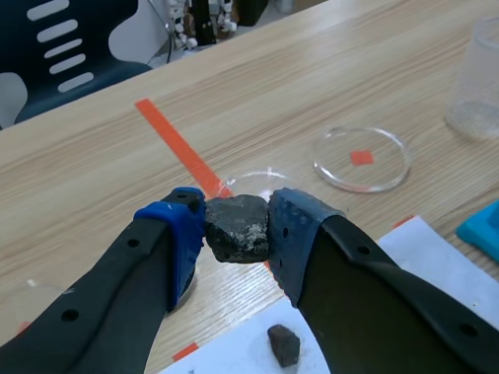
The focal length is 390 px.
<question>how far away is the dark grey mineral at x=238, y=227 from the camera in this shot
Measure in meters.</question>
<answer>0.138 m</answer>
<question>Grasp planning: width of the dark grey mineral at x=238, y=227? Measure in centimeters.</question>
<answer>2.2 cm</answer>
